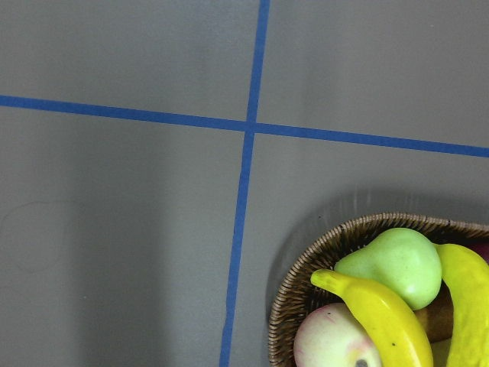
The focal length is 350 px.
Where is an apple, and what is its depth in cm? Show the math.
Position in the image: (331, 341)
Endpoints: (296, 334), (367, 334)
Size in the image = 367 - 296 = 71 px
True size ≈ 6.3 cm
Depth = focal length * true size / size in the image = 350 * 6.3 / 71 = 31.1 cm
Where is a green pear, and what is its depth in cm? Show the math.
Position in the image: (394, 260)
Endpoints: (384, 284), (411, 229)
Size in the image = sqrt((411 - 384)^2 + (284 - 229)^2) = 61 px
True size ≈ 5.5 cm
Depth = focal length * true size / size in the image = 350 * 5.5 / 61 = 31.6 cm
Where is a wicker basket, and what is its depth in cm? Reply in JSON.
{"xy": [294, 290], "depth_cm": 33.1}
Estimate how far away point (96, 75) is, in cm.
33.3
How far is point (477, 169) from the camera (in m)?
0.375
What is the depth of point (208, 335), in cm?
35.9
